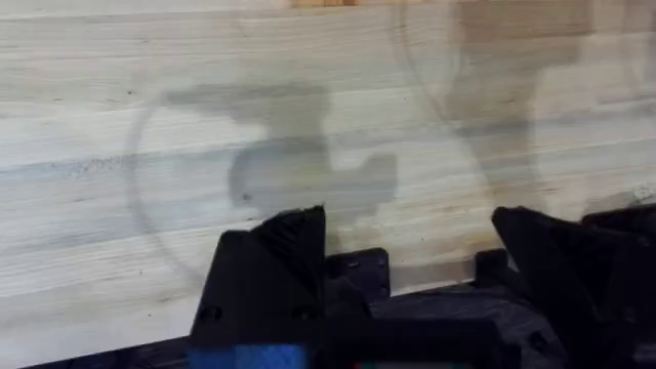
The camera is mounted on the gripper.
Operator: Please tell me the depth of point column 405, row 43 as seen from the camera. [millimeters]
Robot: 435 millimeters.
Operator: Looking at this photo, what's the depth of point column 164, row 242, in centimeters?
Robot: 42.2 centimeters.
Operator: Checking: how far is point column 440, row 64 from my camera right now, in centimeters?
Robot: 44.8 centimeters.
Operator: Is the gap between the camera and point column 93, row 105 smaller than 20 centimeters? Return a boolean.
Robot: False
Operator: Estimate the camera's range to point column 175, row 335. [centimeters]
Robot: 44.4 centimeters.
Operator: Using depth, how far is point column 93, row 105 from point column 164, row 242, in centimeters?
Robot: 16.1 centimeters.
